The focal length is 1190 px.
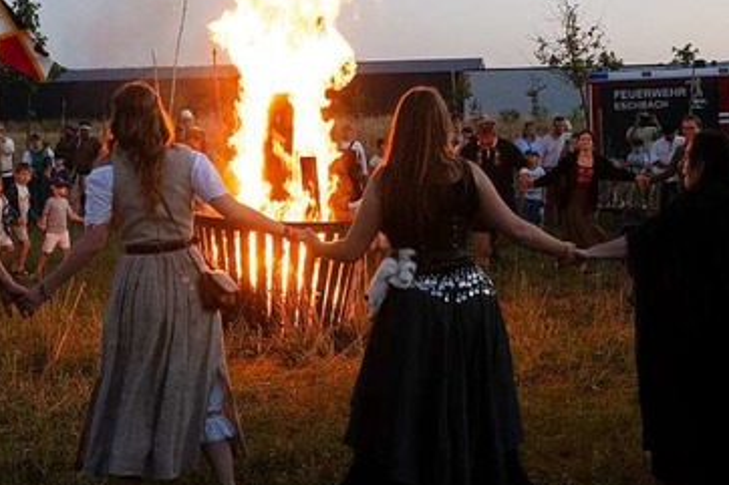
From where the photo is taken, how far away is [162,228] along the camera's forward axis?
5.02 m

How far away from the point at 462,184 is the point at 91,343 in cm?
471

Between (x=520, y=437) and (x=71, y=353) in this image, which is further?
(x=71, y=353)

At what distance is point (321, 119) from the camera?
11.7 meters

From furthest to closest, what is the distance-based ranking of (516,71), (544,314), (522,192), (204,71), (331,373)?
(204,71) > (516,71) > (522,192) > (544,314) > (331,373)

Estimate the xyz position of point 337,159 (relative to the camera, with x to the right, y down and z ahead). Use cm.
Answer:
(-33, -100, 1441)

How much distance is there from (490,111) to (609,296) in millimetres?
34793

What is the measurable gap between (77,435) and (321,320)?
2.78 meters

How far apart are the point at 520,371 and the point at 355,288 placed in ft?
5.04

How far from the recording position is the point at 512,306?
10788 millimetres

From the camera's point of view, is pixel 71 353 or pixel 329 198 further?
pixel 329 198

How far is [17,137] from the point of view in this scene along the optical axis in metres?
41.7

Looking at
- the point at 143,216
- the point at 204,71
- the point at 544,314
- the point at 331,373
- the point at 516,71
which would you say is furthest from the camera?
the point at 204,71

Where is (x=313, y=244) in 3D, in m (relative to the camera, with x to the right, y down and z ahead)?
(-0.24, 0.01, 5.54)

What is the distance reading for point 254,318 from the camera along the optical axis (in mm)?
9149

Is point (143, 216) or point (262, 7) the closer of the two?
point (143, 216)

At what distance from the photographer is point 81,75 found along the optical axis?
72.1 metres

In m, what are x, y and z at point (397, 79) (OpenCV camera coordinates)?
(1.77, -8.75, 63.85)

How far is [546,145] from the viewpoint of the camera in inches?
751

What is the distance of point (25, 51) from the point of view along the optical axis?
15.8 m

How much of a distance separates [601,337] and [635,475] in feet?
11.1

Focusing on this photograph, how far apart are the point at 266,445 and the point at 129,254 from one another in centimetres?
189

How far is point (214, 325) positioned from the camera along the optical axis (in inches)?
203
